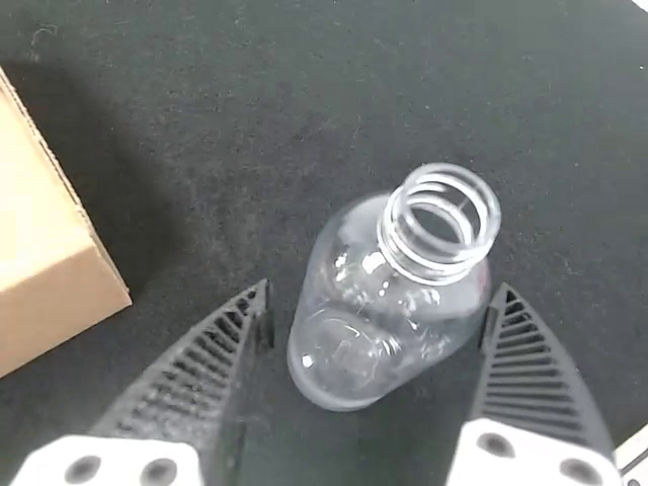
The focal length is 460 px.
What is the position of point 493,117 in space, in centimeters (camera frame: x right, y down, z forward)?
(9.0, -6.1, 23.6)

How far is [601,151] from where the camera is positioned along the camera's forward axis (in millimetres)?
235

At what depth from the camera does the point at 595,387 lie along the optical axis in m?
0.180

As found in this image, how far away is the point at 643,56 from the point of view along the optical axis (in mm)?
274

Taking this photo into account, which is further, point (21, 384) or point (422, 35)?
point (422, 35)

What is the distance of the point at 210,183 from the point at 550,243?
153 millimetres

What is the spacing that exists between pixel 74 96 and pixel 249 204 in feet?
0.318

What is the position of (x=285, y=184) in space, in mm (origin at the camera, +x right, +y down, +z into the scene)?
(-15, -23, 203)

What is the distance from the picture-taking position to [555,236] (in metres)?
0.209

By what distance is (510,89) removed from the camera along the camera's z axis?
24.7 cm

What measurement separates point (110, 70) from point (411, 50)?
0.154 meters

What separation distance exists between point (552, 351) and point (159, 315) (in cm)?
13.1

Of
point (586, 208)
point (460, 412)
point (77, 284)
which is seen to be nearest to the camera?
point (77, 284)

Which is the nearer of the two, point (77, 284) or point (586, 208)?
point (77, 284)

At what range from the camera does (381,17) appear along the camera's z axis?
10.22 inches

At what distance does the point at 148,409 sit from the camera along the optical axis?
8.8 cm

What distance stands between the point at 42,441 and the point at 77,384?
20 mm

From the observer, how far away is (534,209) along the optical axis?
214mm

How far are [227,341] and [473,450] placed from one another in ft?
0.191

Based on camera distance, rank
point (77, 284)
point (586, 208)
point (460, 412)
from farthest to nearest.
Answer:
1. point (586, 208)
2. point (460, 412)
3. point (77, 284)

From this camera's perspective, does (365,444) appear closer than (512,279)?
Yes

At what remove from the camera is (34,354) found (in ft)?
0.513

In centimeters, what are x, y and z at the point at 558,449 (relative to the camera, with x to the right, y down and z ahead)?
(3.9, 3.4, 7.4)
